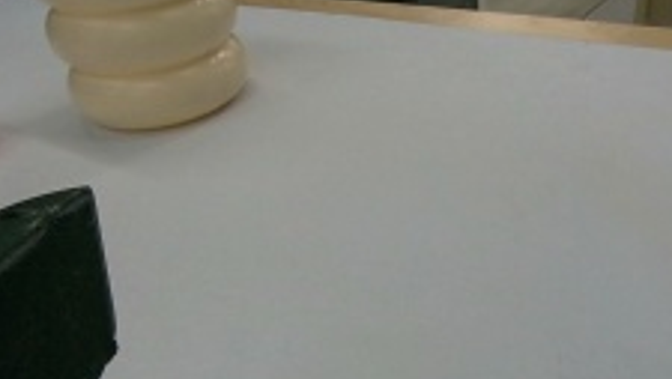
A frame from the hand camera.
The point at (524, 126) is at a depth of 0.321 m.
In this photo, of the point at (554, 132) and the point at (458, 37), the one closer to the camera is the point at (554, 132).
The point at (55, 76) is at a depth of 0.469 m.
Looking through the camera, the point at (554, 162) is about 0.287 m away.
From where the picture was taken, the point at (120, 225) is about 0.289 m away.
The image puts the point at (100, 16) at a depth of 0.336 m.
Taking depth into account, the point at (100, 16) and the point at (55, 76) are 0.154 m apart.
